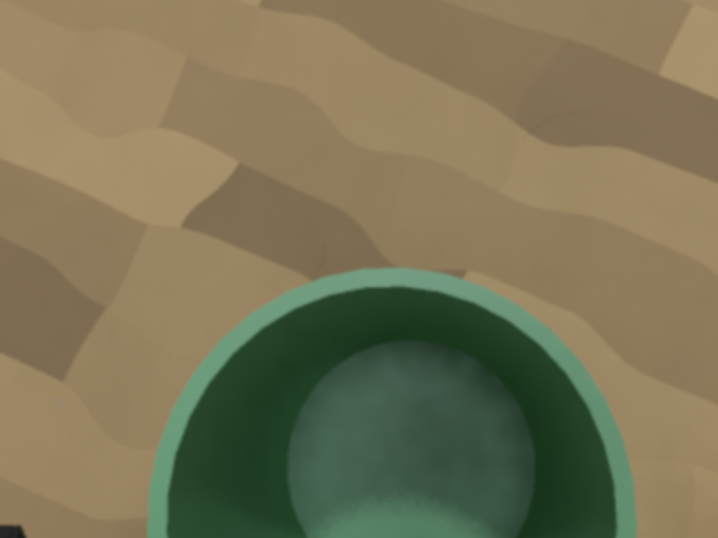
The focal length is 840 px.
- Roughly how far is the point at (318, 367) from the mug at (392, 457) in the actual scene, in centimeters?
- Around 3.9 centimeters.
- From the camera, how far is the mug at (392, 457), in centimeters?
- Around 23.7 centimeters.
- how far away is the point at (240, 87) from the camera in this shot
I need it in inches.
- Around 10.4 inches.
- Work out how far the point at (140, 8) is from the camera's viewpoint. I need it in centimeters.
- Around 27.2 centimeters.
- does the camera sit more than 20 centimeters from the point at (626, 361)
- Yes.
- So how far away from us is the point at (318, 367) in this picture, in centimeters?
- Around 21.8 centimeters.
